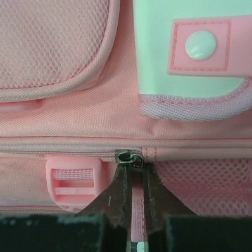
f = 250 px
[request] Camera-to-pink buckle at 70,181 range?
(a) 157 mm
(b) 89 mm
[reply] (a)
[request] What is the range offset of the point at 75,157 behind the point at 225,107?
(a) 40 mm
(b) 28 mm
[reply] (a)
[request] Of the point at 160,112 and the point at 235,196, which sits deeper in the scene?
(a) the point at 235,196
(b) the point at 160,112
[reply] (a)
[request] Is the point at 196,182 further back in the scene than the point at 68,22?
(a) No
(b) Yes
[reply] (b)
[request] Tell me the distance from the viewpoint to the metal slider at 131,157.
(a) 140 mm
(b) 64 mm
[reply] (a)
